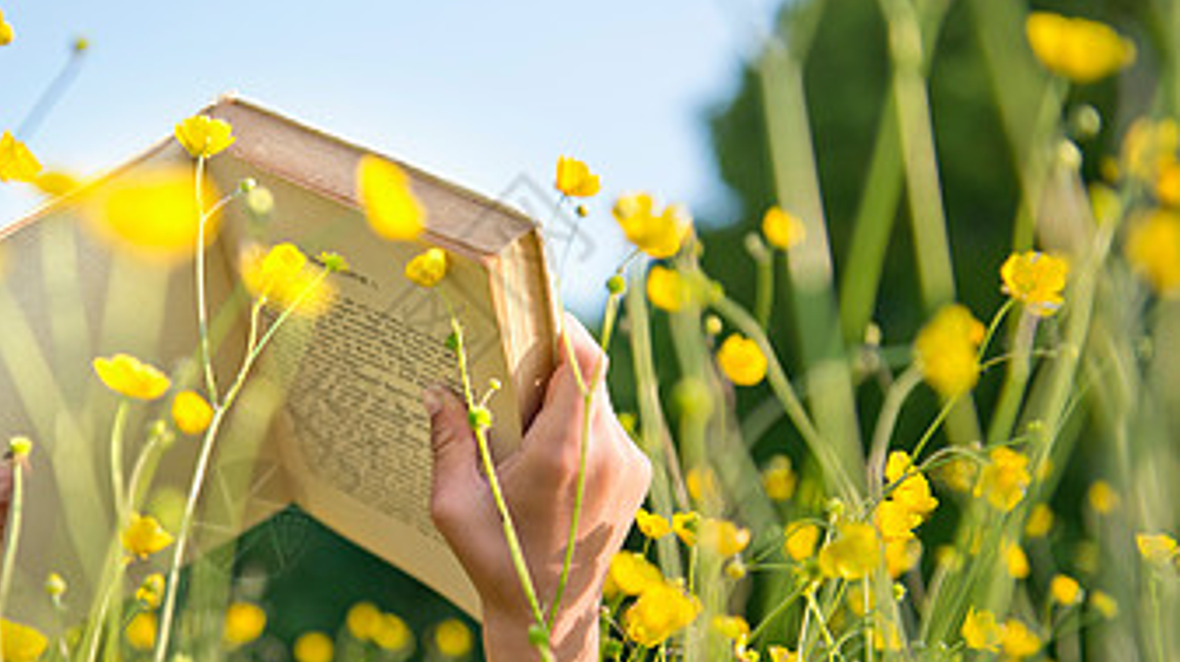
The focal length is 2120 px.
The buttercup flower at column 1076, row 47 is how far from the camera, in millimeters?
492 millimeters from the camera.
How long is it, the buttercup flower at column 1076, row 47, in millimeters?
Somewhere around 24 millimeters.
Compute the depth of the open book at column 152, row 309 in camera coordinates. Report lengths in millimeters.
Close to 616 millimeters.
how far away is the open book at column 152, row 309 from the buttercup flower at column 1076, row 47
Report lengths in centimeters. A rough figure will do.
Best guess: 27 centimeters.
